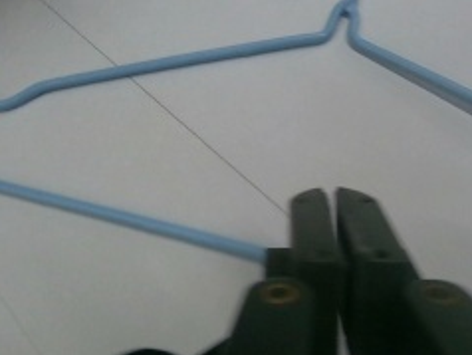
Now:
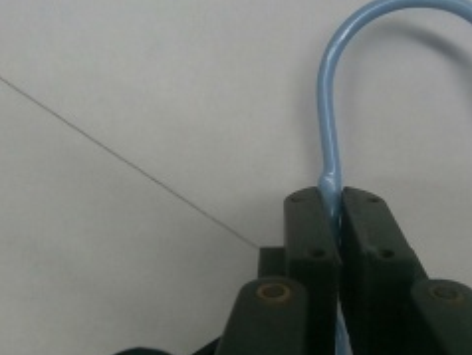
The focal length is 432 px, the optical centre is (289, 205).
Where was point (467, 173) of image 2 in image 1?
[410, 158]
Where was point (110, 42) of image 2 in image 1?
[186, 54]
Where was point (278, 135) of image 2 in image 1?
[281, 118]
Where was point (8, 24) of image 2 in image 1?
[128, 38]
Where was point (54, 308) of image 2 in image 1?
[95, 206]
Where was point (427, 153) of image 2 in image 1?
[383, 142]
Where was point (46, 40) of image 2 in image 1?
[147, 49]
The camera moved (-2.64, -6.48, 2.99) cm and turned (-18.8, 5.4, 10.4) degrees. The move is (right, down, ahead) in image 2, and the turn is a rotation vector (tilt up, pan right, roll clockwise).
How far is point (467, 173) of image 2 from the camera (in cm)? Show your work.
Match in image 1: (410, 158)
Lens distortion: small
Without the rotation = (410, 158) rotated by (18.8, -5.4, -10.4) degrees = (352, -13)
Disparity in y = -13 - 173 = -186 px
Pixels from centre = -13 - 205 = -218 px
Depth = (focal length × move down - pixels from centre × move ahead) / disparity = (432 × (-6.48) - (-218) × 2.99) / (-186) = (-2799.36 - (-651.82)) / (-186) = -2147.54 / (-186) = 11.5 cm
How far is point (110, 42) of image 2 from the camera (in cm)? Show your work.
Match in image 1: (186, 54)
Lens distortion: small
Without the rotation = (186, 54) rotated by (18.8, -5.4, -10.4) degrees = (70, -109)
Disparity in y = -109 - 42 = -151 px
Pixels from centre = -109 - 205 = -314 px
Depth = (focal length × move down - pixels from centre × move ahead) / disparity = (432 × (-6.48) - (-314) × 2.99) / (-151) = (-2799.36 - (-938.86)) / (-151) = -1860.5 / (-151) = 12.3 cm
